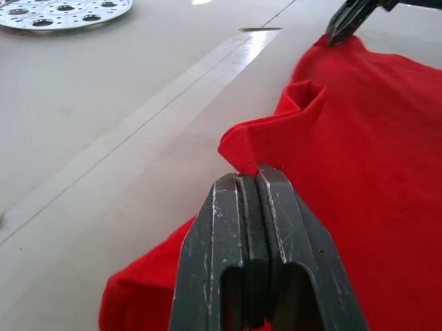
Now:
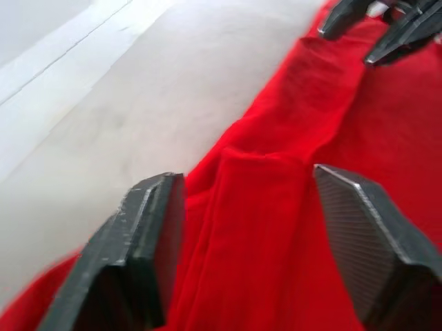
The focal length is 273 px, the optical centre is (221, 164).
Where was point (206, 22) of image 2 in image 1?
[279, 71]
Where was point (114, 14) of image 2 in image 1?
[209, 69]
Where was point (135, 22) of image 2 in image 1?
[224, 74]
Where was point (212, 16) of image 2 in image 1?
[284, 66]
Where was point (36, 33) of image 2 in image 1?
[158, 85]
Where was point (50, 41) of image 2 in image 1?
[166, 89]
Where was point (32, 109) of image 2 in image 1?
[154, 134]
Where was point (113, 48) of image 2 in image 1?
[208, 93]
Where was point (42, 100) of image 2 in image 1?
[160, 128]
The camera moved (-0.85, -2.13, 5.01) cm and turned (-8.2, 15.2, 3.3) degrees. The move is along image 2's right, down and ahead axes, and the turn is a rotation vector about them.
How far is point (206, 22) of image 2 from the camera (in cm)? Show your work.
Same point in image 1: (279, 71)
Lens distortion: small
Corrected for the turn = (279, 71) rotated by (8.2, -15.2, -3.3) degrees = (200, 26)
Parallax in x = 200 − 206 = -6 px, too small to triangulate
Depth ≈ 26.1 cm
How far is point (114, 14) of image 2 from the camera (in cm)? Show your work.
Same point in image 1: (209, 69)
Lens distortion: small
Corrected for the turn = (209, 69) rotated by (8.2, -15.2, -3.3) degrees = (123, 19)
Parallax in x = 123 − 114 = 9 px, too small to triangulate
Depth ≈ 24.5 cm
